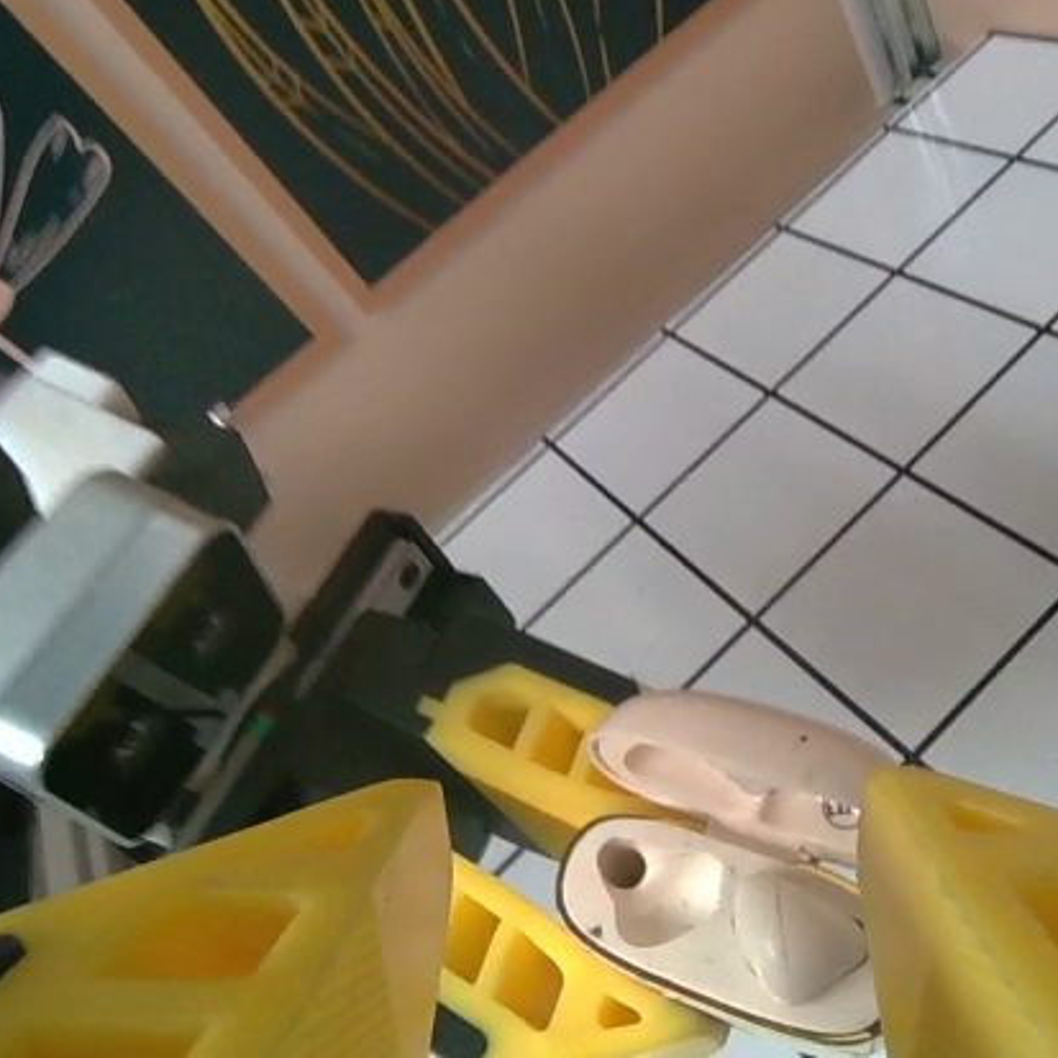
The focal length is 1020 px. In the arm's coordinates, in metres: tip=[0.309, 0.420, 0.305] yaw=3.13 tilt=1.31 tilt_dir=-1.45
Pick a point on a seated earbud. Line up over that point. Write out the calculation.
Seated earbud: at (795, 936)
Spot straight below the gripper: (862, 1035)
Gap right in the picture: about -0.005 m
Gap up in the picture: about 0.012 m
Picture right, in the arm's axes = (cos(yaw), sin(yaw)) = (cos(3.13), sin(3.13)) = (-1.000, 0.012)
Picture up, in the arm's axes = (-sin(yaw), cos(yaw)) = (-0.012, -1.000)
Move = gap right * picture right + gap up * picture up = -0.005 * (-1.000, 0.012) + 0.012 * (-0.012, -1.000) = (0.005, -0.012) m
New position = tip + move = (0.309, 0.420) + (0.005, -0.012) = (0.314, 0.408) m
Length of the move = sqrt(0.005^2 + (-0.012)^2) = 0.013 m
Lined up before the move (within 0.02 m)? 0.013 < 0.02, so yes
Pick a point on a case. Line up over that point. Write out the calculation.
Case: at (692, 944)
Spot straight below the gripper: (862, 1035)
Gap right in the picture: about -0.021 m
Gap up in the picture: about 0.014 m
Picture right, in the arm's axes = (cos(yaw), sin(yaw)) = (cos(3.13), sin(3.13)) = (-1.000, 0.012)
Picture up, in the arm's axes = (-sin(yaw), cos(yaw)) = (-0.012, -1.000)
Move = gap right * picture right + gap up * picture up = -0.021 * (-1.000, 0.012) + 0.014 * (-0.012, -1.000) = (0.021, -0.014) m
New position = tip + move = (0.309, 0.420) + (0.021, -0.014) = (0.330, 0.406) m
Length of the move = sqrt(0.021^2 + (-0.014)^2) = 0.025 m
Lined up before the move (within 0.02 m)? 0.025 >= 0.02, so no
